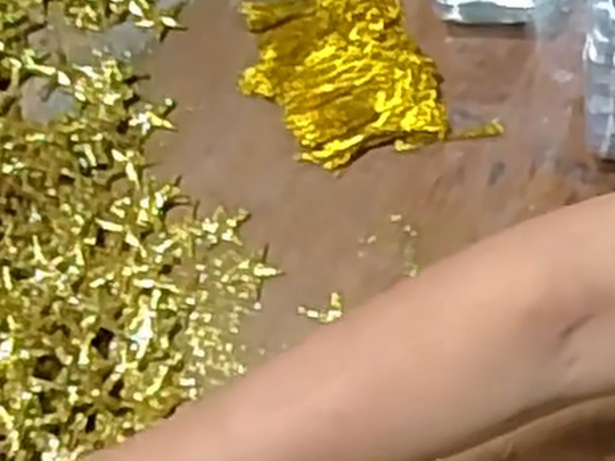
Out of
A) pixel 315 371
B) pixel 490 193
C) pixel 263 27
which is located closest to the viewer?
pixel 315 371

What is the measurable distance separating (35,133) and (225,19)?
15.6 centimetres

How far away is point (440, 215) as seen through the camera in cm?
62.7

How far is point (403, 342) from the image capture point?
0.36 metres

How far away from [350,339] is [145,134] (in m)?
0.34

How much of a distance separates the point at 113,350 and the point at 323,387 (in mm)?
253

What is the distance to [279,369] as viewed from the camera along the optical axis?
381 millimetres

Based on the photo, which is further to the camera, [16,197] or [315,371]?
[16,197]

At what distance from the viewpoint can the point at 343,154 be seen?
64.8cm

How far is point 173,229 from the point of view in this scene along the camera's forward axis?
63.6cm

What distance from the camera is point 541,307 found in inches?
13.50

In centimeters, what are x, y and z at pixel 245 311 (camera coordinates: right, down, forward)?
(-3.7, 4.9, 61.0)

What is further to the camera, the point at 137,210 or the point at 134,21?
the point at 134,21

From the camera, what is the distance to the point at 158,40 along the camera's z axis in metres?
0.71

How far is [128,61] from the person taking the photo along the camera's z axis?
703 millimetres

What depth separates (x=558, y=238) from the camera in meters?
0.34

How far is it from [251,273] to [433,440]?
0.885 feet

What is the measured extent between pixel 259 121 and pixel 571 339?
1.199ft

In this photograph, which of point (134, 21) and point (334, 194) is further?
point (134, 21)

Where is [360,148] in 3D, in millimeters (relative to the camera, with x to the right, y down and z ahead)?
(35, -55, 649)

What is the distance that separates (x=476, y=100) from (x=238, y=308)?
0.22 m

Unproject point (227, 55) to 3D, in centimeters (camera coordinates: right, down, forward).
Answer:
(-5.6, -12.4, 69.8)

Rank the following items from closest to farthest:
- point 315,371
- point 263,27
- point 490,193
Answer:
1. point 315,371
2. point 490,193
3. point 263,27
